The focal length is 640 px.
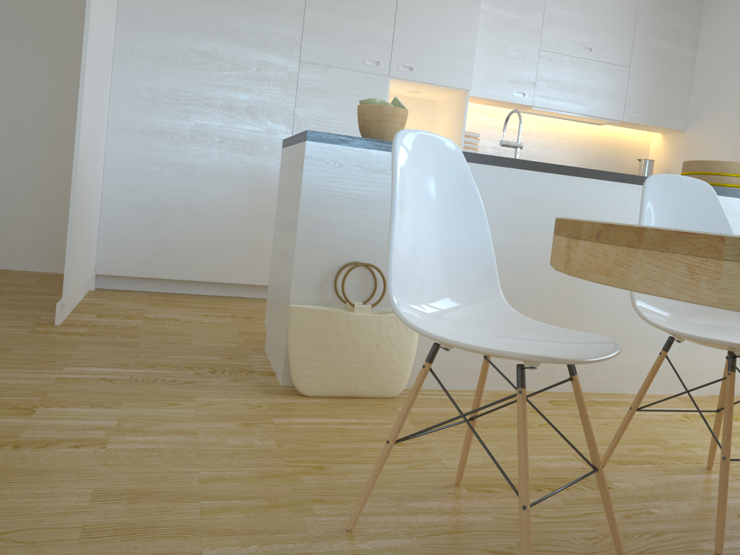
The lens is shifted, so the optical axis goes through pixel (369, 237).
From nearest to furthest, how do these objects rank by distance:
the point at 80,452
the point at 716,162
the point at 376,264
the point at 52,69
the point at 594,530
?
the point at 594,530, the point at 80,452, the point at 376,264, the point at 716,162, the point at 52,69

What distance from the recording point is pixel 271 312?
2770 mm

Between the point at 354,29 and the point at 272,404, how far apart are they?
2767mm

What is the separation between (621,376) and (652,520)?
126cm

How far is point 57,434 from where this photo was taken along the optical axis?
173 cm

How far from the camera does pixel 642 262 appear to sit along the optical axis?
64 cm

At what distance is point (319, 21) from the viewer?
4086 millimetres

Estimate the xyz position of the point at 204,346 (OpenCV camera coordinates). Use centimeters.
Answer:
(-73, 48, 283)

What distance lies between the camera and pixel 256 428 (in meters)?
1.93

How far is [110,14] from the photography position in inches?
138

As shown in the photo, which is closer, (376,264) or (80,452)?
(80,452)

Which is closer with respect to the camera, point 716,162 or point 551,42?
point 716,162

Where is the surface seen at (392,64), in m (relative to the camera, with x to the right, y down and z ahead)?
(0.15, -1.14, 4.24)

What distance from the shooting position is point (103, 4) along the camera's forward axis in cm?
322

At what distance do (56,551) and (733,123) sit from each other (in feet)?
16.5

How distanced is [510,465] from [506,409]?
0.54m

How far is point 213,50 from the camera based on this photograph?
3920mm

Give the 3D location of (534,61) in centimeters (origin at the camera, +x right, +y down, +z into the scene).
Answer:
(122, -131, 475)

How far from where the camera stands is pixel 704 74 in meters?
5.04

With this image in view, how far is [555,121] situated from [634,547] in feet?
14.0

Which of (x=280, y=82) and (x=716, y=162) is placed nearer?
(x=716, y=162)

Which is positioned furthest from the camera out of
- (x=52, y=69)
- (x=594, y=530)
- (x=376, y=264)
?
(x=52, y=69)

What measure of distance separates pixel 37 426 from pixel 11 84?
317 centimetres
